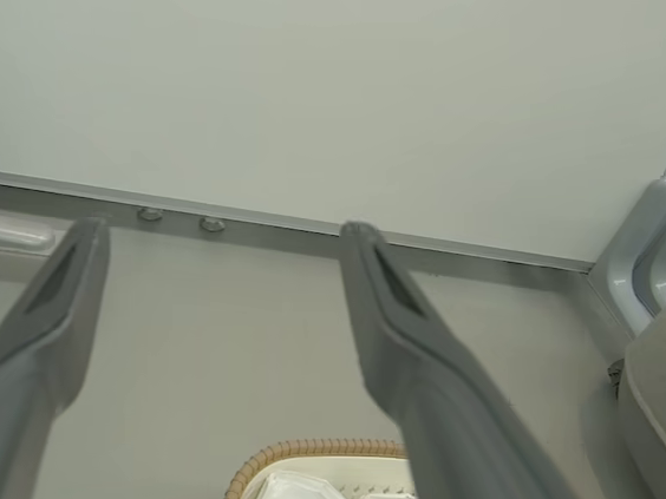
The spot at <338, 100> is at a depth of 72 centimetres.
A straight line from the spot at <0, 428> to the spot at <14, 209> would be 82 centimetres long.
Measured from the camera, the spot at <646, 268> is 95 centimetres away.
